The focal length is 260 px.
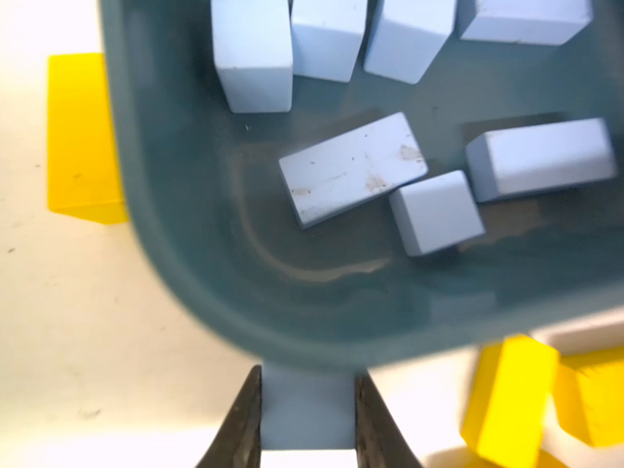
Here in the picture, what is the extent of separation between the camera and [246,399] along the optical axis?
0.251ft

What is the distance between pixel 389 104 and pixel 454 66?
4.4cm

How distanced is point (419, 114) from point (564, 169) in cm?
6.9

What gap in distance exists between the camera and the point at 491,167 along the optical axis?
0.394 feet

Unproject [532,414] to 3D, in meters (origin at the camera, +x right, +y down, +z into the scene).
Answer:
(0.093, 0.071, 0.113)

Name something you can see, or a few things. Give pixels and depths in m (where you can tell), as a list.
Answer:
- blue building blocks (352,165): 0.114 m
- white table (20,304): 0.111 m
- yellow block (77,133): 0.094 m
- held blue block (309,418)
- teal tub (181,263)

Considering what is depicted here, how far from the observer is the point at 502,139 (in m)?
0.121

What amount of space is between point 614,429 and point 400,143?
0.144 metres

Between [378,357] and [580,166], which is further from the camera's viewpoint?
[580,166]

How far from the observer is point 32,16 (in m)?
0.127

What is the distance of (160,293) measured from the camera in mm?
116

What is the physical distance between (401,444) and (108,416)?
0.389 ft

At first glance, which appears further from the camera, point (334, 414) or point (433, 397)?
point (433, 397)

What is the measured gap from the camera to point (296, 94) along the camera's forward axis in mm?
131

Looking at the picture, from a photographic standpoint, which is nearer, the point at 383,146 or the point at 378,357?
the point at 378,357

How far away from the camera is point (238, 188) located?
0.396 feet

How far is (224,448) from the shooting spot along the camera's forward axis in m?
0.062

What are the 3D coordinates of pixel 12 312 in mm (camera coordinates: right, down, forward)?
(-128, 31, 111)
